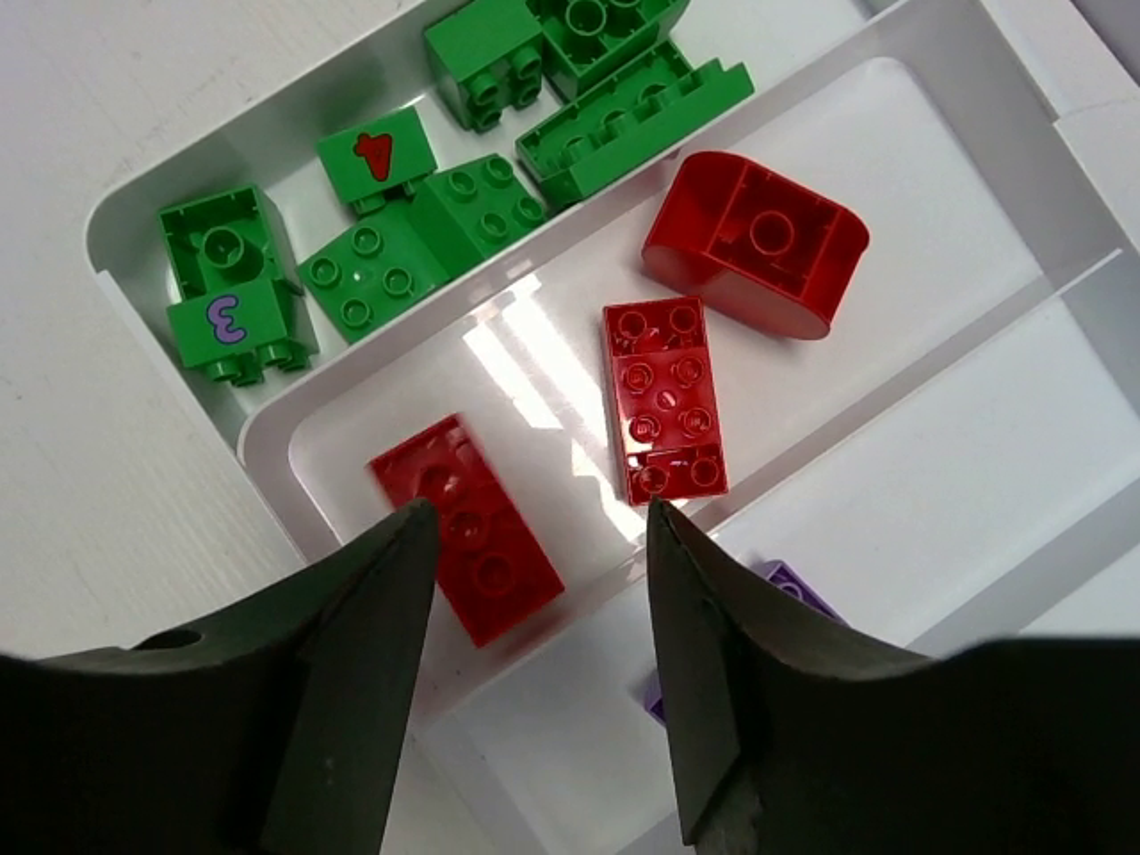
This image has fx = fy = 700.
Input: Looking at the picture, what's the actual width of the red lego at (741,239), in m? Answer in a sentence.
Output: The estimated width of the red lego at (741,239) is 0.061 meters.
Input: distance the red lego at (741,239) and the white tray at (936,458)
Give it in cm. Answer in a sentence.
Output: The vector from the red lego at (741,239) to the white tray at (936,458) has a length of 10.9 centimeters.
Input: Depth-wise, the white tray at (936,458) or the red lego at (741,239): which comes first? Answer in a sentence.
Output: Comparing the white tray at (936,458) and the red lego at (741,239), the smaller distance from the camera belongs to the red lego.
